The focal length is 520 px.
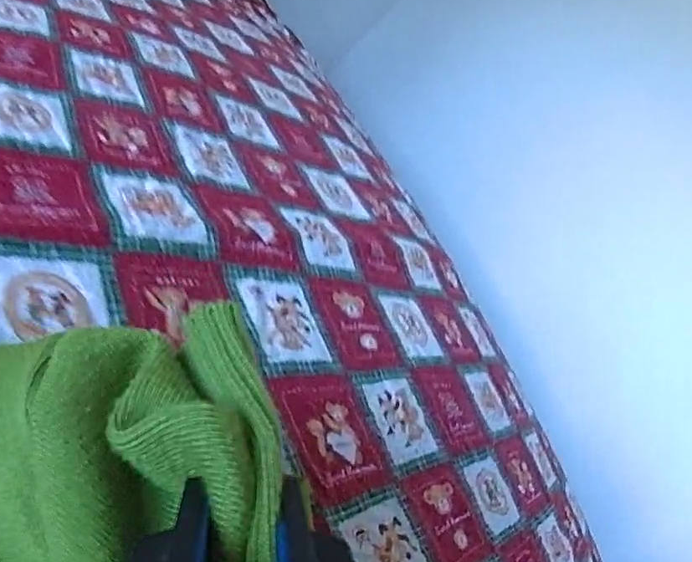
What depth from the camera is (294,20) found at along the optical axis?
1779 millimetres

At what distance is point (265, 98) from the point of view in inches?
26.18

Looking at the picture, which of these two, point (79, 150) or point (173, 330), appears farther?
point (79, 150)

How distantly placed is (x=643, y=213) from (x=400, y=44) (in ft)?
3.618

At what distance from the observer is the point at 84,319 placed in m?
0.253

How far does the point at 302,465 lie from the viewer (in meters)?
0.301

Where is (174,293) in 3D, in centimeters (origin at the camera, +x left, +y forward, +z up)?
(10.9, 31.6, -0.7)

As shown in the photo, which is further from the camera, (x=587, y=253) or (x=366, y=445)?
(x=587, y=253)

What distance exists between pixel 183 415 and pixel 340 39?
2.111 meters

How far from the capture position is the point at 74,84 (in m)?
0.389

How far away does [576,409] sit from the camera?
4.429ft

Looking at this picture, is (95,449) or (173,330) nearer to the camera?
(95,449)

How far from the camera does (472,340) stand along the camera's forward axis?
63.3 centimetres

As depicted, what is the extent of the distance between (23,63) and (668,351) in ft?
4.892

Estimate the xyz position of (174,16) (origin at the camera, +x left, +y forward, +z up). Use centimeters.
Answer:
(23.4, 67.6, 41.3)

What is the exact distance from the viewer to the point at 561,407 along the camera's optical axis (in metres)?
1.409

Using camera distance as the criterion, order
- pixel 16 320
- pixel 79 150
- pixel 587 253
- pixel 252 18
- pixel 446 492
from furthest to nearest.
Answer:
pixel 587 253, pixel 252 18, pixel 446 492, pixel 79 150, pixel 16 320

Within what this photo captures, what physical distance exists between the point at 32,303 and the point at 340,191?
433 mm

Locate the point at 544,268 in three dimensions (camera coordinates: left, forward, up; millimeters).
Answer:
(-612, 1496, 54)

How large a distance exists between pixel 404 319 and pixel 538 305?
111.0 cm

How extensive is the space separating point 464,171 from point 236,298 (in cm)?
147.0

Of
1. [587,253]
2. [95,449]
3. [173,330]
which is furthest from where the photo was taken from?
[587,253]

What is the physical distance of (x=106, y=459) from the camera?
0.114 m
